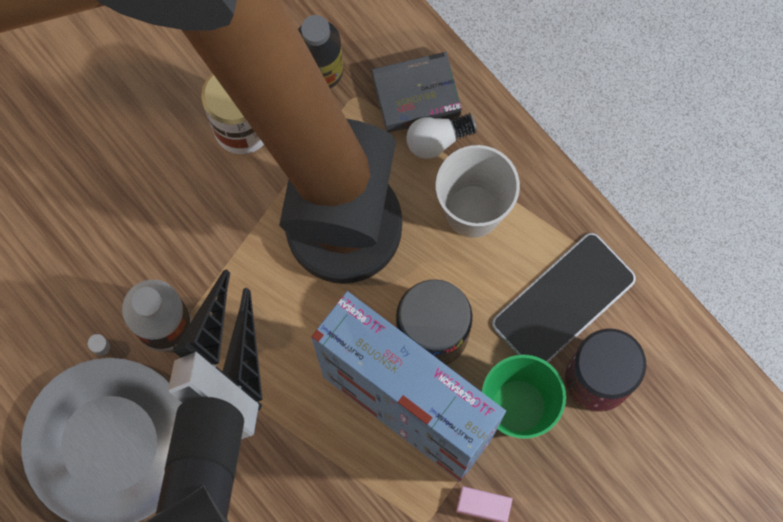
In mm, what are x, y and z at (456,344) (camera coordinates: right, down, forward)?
(68, 87, 1721)

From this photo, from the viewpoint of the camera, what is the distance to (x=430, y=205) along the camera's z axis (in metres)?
1.851

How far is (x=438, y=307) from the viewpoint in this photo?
67.43 inches

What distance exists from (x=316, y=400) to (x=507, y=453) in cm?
21.6

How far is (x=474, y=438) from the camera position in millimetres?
1530

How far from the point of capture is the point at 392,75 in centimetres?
185.4

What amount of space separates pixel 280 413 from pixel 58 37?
1.661 feet

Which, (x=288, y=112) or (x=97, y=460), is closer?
(x=288, y=112)

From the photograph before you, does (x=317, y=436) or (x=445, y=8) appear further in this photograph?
(x=445, y=8)

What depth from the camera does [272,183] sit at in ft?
6.096

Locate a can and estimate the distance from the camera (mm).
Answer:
(605,369), 1700 mm

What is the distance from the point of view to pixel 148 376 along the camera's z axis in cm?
179.5

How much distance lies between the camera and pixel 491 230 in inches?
71.69

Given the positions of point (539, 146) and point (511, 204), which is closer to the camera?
point (511, 204)

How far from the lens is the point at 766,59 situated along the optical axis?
2.576 meters

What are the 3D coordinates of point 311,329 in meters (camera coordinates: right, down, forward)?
(-0.089, 0.075, 1.822)

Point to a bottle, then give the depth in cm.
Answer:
[156, 314], 170.6 cm

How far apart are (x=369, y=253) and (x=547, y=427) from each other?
27.5 cm

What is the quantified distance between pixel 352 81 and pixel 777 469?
25.19 inches
